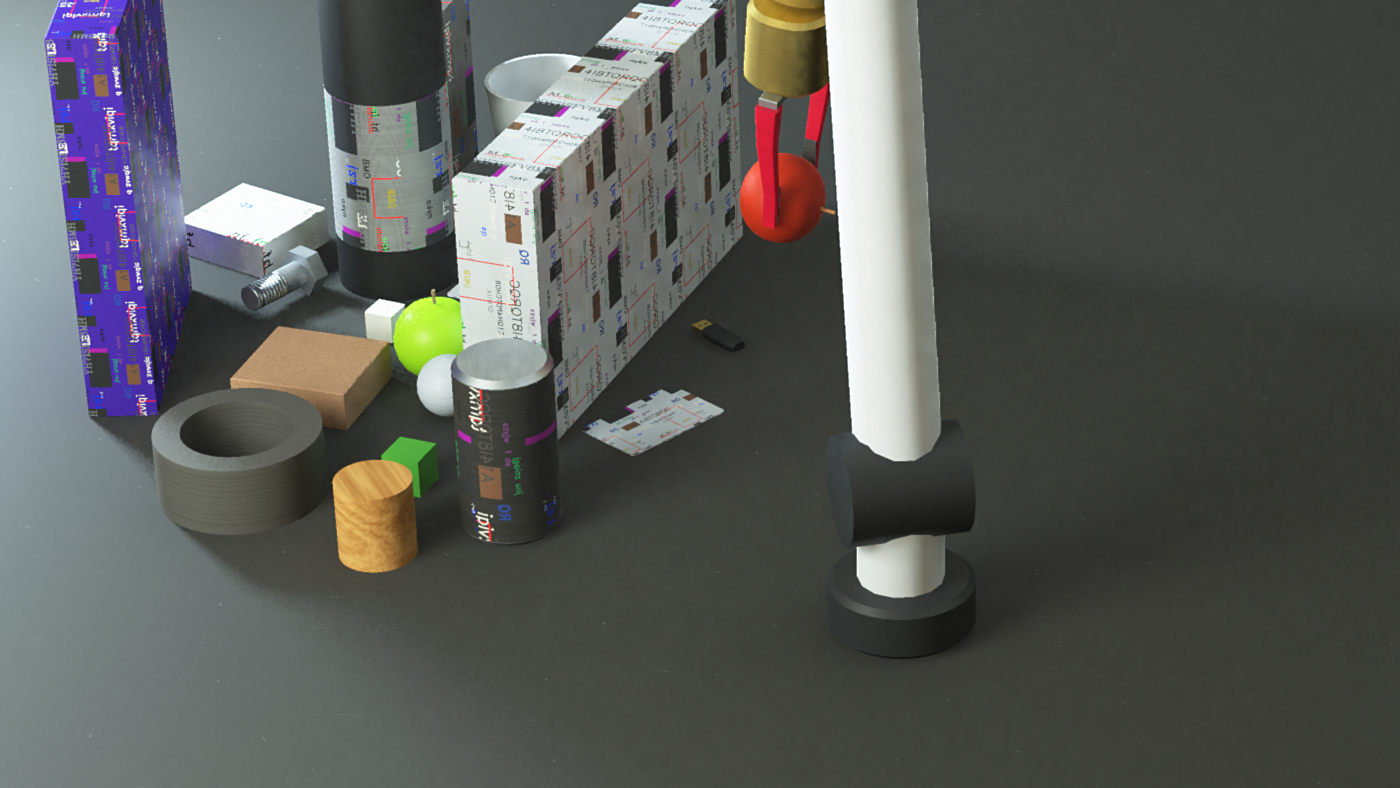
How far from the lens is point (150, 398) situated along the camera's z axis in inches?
111.36

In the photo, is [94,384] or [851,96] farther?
[94,384]

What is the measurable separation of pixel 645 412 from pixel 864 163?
1.415 ft

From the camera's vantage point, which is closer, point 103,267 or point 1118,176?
point 103,267

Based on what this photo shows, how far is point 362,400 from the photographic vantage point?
9.275ft

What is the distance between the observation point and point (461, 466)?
8.708 ft

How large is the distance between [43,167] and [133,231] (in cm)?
44.9

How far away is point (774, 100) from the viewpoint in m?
2.643

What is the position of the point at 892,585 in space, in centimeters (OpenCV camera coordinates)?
(11.8, 11.8, 252.6)

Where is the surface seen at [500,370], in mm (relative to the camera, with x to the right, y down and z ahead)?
(-127, -15, 2621)

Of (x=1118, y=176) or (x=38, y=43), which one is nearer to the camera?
(x=1118, y=176)

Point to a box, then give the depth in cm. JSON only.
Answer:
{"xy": [120, 196], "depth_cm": 275.4}

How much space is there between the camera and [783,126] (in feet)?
10.543

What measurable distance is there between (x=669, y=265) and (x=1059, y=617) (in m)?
0.488

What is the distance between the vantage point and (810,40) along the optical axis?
2.620 m

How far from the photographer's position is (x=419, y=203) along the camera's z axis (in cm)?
294.3

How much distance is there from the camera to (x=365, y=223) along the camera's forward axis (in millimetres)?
2949

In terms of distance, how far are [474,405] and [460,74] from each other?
0.499 meters
